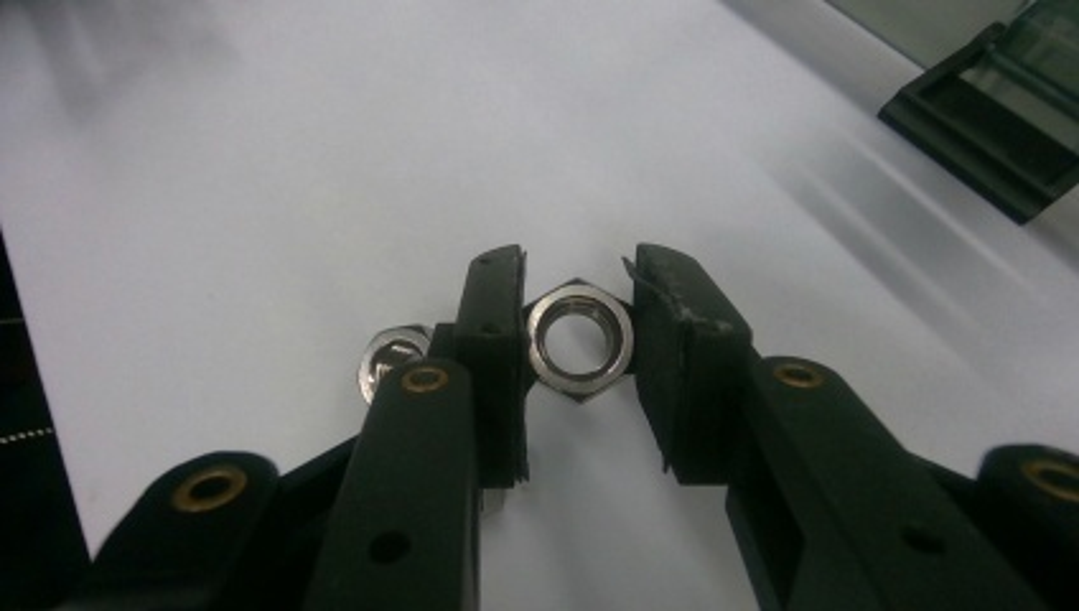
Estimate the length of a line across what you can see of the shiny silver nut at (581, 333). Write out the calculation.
Actual size ≈ 1.9 cm
Edges: (554, 388), (603, 290)
Apparent size = √((603 − 554)² + (388 − 290)²) = 110 px
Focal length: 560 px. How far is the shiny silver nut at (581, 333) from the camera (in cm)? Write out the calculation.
Depth = focal length × actual size / apparent size = 560 × 1.9 / 110 = 9.7 cm
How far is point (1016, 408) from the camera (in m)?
0.10
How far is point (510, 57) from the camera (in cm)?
14.8
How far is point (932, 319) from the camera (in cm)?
10.2
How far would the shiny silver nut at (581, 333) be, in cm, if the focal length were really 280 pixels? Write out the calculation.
Depth = focal length × actual size / apparent size = 280 × 1.9 / 110 = 4.8 cm
